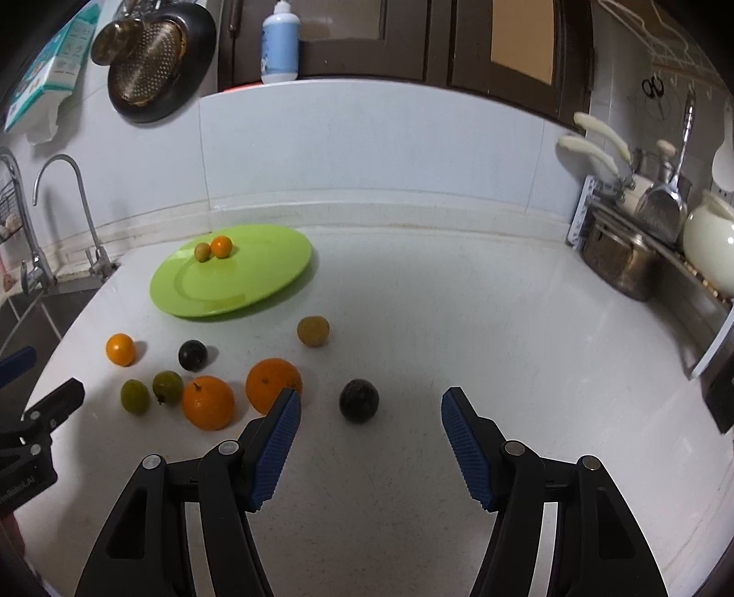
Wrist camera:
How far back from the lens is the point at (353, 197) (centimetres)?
43.1 cm
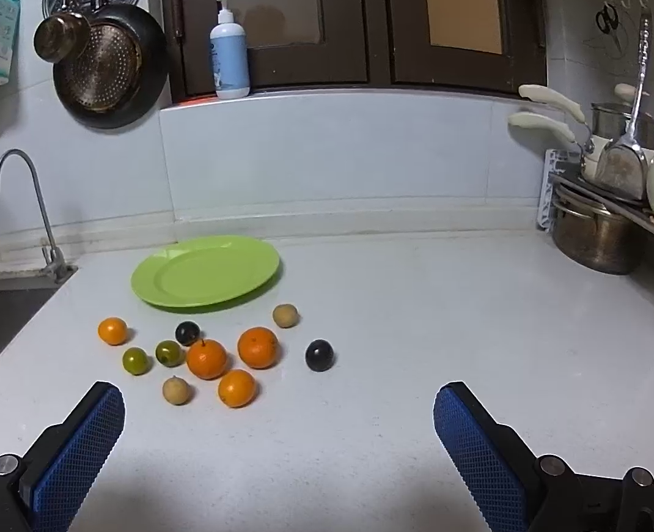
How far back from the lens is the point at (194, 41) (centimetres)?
56.2 cm
